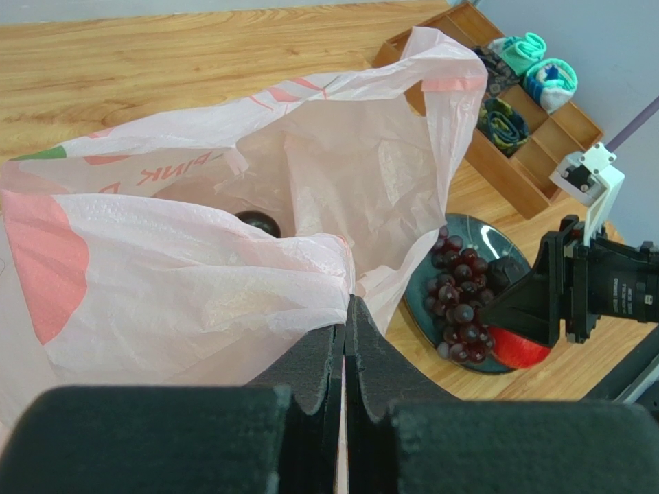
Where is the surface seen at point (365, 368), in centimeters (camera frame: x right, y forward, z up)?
(0.7, 8.8, -2.4)

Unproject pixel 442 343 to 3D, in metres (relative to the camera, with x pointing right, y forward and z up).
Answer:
(0.125, 0.487, -0.107)

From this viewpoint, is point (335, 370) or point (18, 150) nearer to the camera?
point (335, 370)

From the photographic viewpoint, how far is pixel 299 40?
2.201 feet

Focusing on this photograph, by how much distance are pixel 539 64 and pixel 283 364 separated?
79.2cm

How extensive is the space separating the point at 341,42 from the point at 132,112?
349 millimetres

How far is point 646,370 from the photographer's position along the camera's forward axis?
624 mm

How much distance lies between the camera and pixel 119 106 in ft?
1.702

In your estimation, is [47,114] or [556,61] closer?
[47,114]

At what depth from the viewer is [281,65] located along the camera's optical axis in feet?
2.084

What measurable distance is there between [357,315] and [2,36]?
59.1 cm

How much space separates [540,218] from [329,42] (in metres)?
0.427

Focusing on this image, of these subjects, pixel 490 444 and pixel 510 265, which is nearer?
pixel 490 444

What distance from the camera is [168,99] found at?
54.6 cm

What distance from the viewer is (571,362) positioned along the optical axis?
578mm

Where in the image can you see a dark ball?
(257, 221)

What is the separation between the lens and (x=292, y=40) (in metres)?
0.665

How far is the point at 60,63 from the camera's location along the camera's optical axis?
0.517 meters
